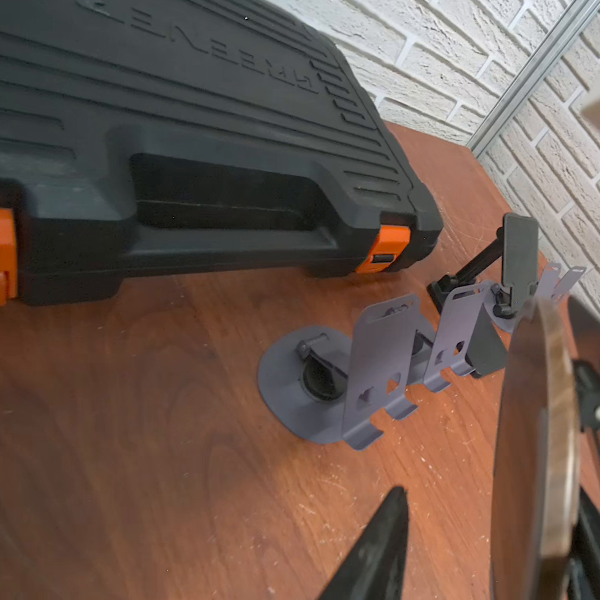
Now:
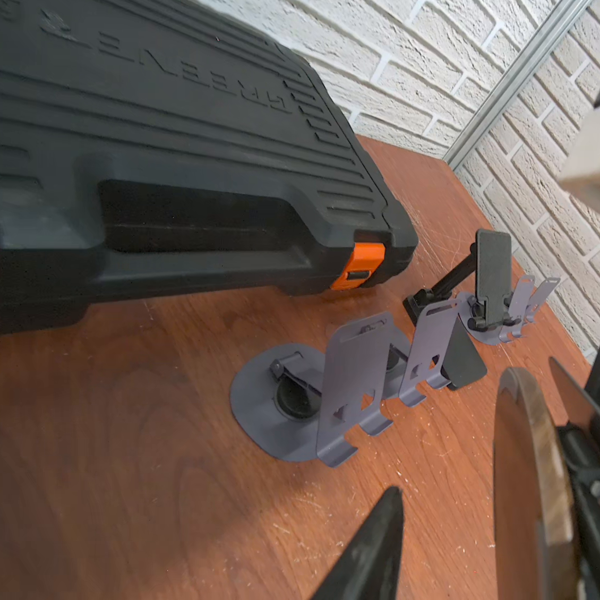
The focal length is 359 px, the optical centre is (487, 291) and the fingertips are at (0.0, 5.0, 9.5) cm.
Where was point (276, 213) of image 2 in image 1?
[303, 192]
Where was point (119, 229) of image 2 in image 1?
[149, 205]
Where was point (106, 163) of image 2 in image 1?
[138, 136]
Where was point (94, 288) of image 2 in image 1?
[126, 261]
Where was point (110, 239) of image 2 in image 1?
[141, 214]
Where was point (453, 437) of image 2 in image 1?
[477, 425]
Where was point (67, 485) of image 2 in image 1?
[102, 456]
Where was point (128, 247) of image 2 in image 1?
[159, 222]
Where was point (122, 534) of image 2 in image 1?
[153, 507]
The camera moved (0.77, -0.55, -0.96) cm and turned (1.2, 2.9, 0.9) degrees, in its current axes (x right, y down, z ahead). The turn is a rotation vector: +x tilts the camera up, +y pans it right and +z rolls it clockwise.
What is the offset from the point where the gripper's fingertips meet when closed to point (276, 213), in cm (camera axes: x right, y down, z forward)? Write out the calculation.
Same point in image 1: (303, 192)
Lens distortion: small, but non-square pixels can throw off triangulation
Depth ≈ 26.6 cm
Right of the camera ≈ -15.7 cm
Down from the camera ≈ -5.5 cm
From the fingertips = (right, down, depth) - fingertips = (-15.7, -5.5, 26.6) - (0.0, 5.0, 9.5) = (-15.7, -10.5, 17.1) cm
Between the fingers? no
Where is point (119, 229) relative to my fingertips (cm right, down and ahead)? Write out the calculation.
Same point in image 1: (149, 205)
Lens distortion: small, but non-square pixels can throw off triangulation
Depth ≈ 19.8 cm
Right of the camera ≈ -20.4 cm
Down from the camera ≈ -3.3 cm
From the fingertips = (right, down, depth) - fingertips = (-20.4, -3.3, 19.8) - (0.0, 5.0, 9.5) = (-20.4, -8.3, 10.3) cm
Between the fingers? no
